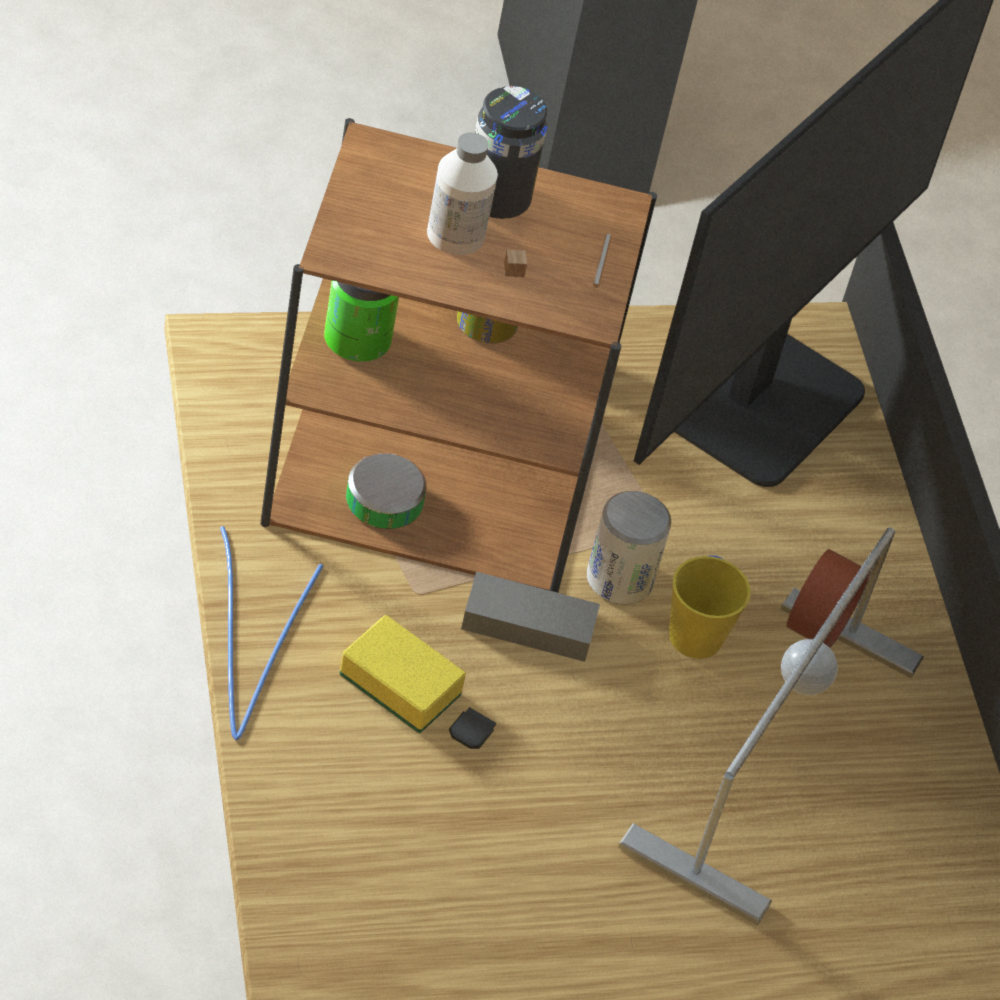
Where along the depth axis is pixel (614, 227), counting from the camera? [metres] 2.97 m
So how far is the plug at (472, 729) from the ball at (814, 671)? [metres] 0.36 m
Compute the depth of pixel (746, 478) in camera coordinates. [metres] 3.31 m
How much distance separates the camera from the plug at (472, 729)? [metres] 3.02 m
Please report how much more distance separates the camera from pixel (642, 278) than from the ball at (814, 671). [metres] 1.59 m
